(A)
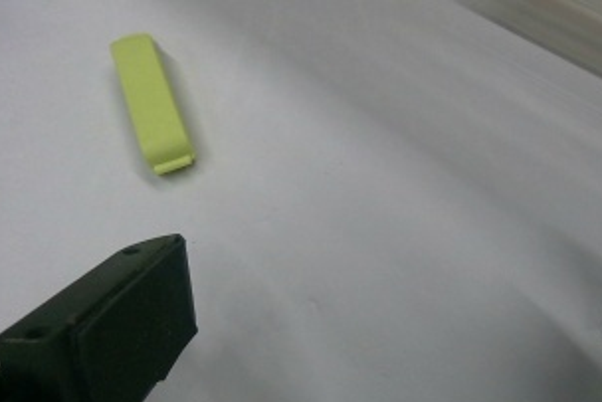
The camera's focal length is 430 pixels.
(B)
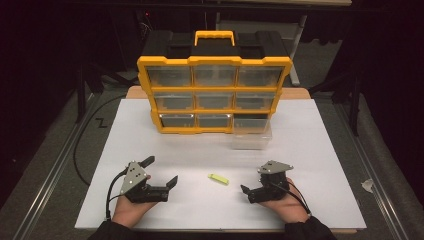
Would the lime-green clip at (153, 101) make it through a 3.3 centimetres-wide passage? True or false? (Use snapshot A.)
True
